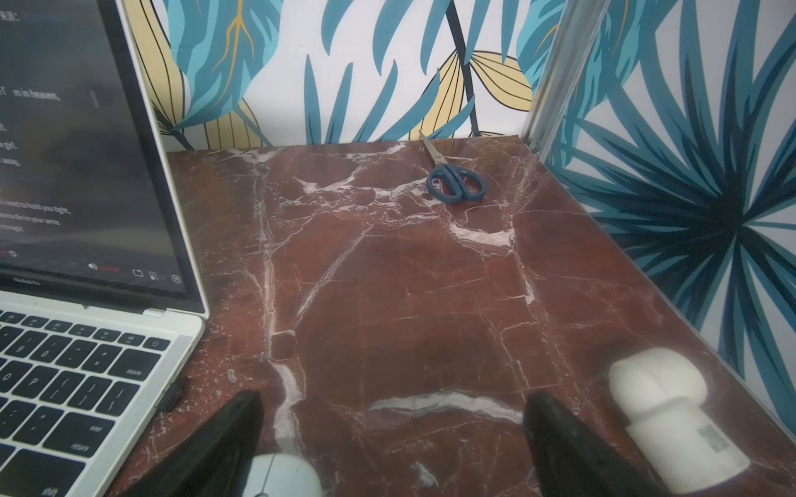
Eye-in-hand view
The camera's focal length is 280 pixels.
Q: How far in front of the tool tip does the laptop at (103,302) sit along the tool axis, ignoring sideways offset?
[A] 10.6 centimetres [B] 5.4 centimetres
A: [A] 10.6 centimetres
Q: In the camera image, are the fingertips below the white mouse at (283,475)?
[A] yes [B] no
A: [B] no
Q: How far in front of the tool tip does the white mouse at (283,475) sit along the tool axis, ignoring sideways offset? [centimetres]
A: 1.5 centimetres
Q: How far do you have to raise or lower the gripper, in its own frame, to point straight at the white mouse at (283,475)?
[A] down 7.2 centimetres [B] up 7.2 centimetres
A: [A] down 7.2 centimetres
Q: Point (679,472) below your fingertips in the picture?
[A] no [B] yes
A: [B] yes
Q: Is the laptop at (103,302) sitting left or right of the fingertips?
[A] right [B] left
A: [B] left
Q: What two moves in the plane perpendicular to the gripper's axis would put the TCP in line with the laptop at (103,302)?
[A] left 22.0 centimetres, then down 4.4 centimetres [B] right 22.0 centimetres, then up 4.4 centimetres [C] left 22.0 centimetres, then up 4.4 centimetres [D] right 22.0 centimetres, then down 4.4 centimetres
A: [A] left 22.0 centimetres, then down 4.4 centimetres
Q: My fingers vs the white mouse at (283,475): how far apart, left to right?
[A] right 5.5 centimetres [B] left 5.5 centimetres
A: [B] left 5.5 centimetres
